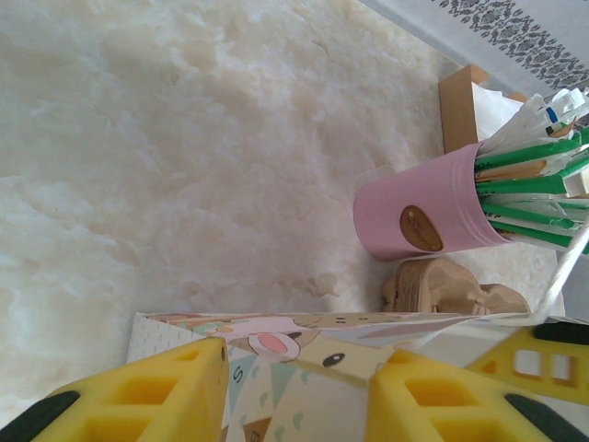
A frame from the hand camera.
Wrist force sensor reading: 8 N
Prompt: Depth of the pink cup at (428,216) from the viewer, in inches?
Response: 14.0

Prompt: How far would I have to move to get from point (501,211) to the pink cup at (428,216) in a straight line, in inches?
Response: 2.7

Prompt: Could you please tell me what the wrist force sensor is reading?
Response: The wrist force sensor is reading 8 N.

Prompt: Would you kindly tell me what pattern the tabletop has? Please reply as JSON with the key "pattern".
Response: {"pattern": "marbled"}

Prompt: Check: point (501,211) nearer than 6.9 inches to camera? Reply YES or NO.
Response: NO

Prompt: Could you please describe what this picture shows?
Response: A yellow gripper is positioned over a bag or box with cartoon animal designs on a pale marbled surface, near a pink cup holding wrapped straws, a brown cardboard holder and a brown box with white paper in it.

Prompt: How far from the camera would you say point (512,168) is, in inches?
Response: 11.1

